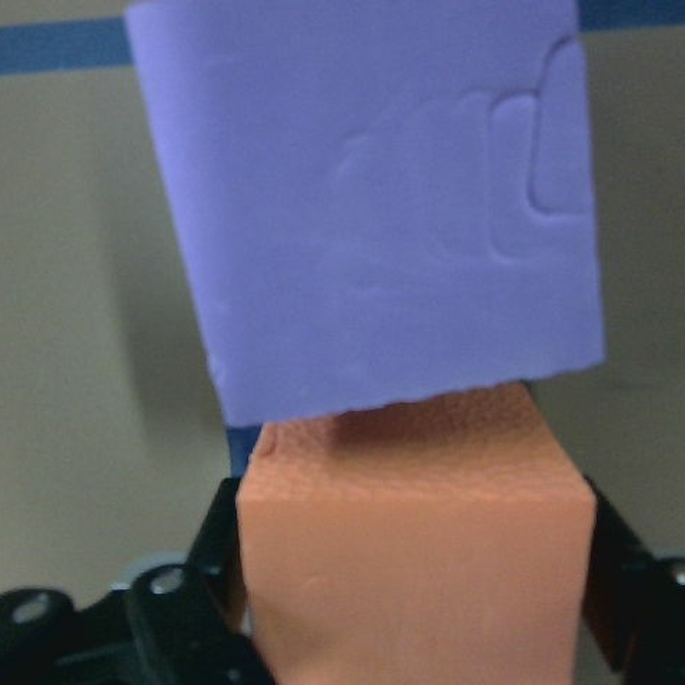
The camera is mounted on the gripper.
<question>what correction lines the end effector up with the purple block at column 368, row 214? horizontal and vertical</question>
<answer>0.3in to the left / 2.7in up.</answer>
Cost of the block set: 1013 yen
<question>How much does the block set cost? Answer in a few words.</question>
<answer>1013 yen</answer>
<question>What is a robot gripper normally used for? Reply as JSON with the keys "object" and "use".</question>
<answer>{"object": "robot gripper", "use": "grasping and moving things"}</answer>
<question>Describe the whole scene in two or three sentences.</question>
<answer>An orange block sits between the dark jaws of a gripper at the bottom of the photo. Just beyond it is a purple-blue block with shallow curved lines pressed into its surface. Both are over a plain greyish surface marked with blue strips.</answer>
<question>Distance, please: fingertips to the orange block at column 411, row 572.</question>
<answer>2.0in.</answer>
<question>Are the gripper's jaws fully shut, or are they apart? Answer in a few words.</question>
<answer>Apart, around a block</answer>
